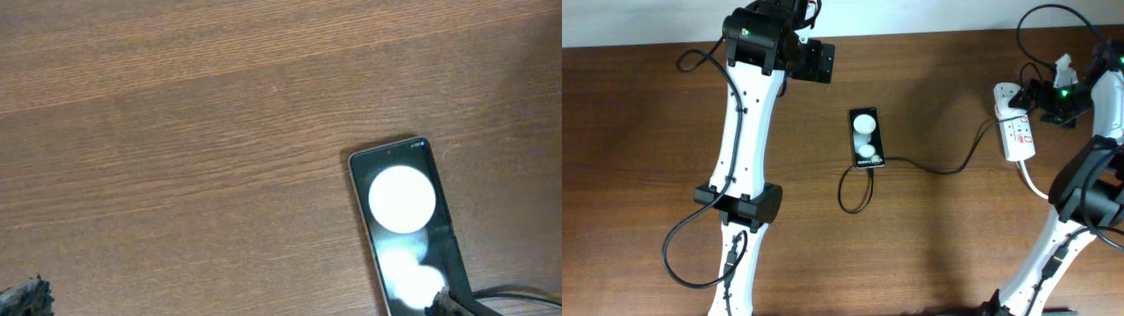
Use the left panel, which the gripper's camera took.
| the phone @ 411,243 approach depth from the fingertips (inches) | 8.1 |
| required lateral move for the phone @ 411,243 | right |
